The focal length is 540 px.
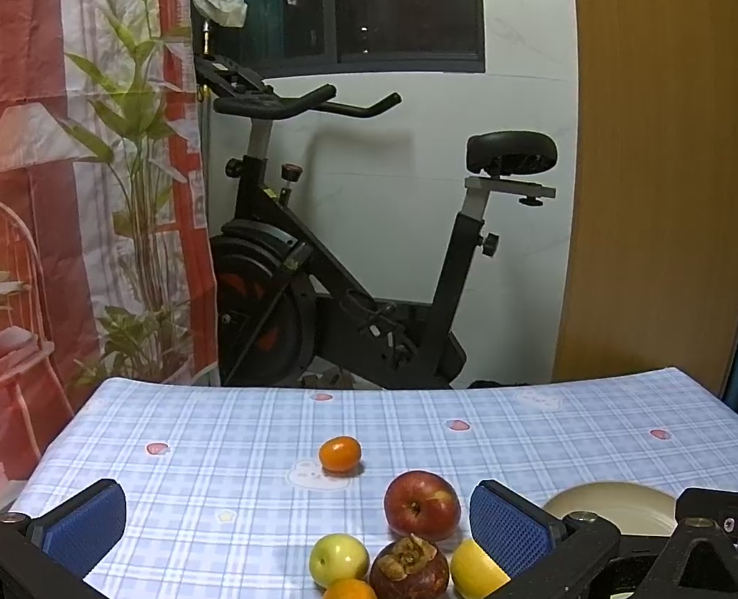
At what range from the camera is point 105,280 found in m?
0.95

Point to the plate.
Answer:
(612, 510)

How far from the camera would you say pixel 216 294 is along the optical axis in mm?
1253

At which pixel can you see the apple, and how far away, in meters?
(422, 505), 0.394 meters

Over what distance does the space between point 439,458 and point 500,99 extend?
110.4 centimetres

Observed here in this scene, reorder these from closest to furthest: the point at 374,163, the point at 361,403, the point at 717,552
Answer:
the point at 717,552
the point at 361,403
the point at 374,163

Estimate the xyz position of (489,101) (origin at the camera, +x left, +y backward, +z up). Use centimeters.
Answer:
(-33.0, -133.7, 53.2)

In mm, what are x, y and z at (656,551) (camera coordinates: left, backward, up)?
(-59, -86, -47)

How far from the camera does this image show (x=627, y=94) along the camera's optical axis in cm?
72.0

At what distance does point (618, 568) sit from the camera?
8.6cm

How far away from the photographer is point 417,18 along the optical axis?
4.781 ft

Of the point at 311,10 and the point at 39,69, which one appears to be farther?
the point at 311,10

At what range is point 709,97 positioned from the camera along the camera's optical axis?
2.184 feet

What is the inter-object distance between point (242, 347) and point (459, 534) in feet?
3.51

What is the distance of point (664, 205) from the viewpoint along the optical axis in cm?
72.6

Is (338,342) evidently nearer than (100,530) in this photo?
No

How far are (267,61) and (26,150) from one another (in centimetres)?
109.8

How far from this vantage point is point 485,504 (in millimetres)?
131

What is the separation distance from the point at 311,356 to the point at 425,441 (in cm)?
87.1
